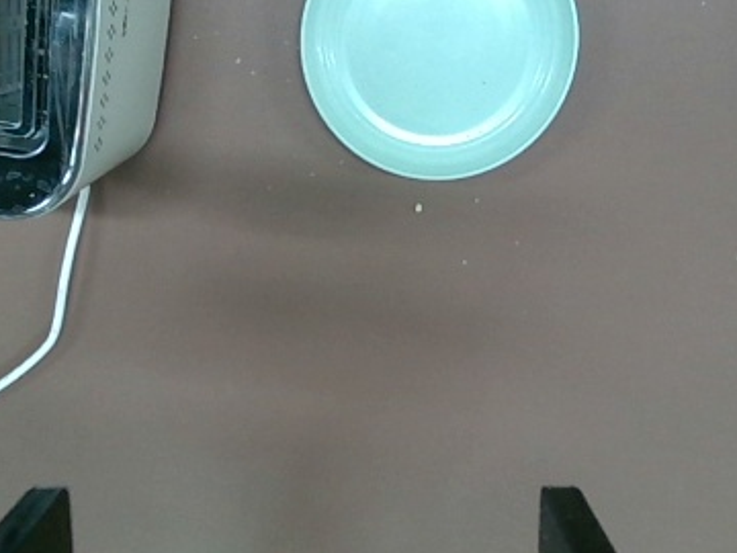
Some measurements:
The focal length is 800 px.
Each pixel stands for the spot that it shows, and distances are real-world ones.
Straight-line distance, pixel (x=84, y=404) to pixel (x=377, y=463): 25.6cm.
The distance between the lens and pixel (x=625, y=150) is 60.8cm.
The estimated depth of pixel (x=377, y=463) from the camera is 70.3cm.
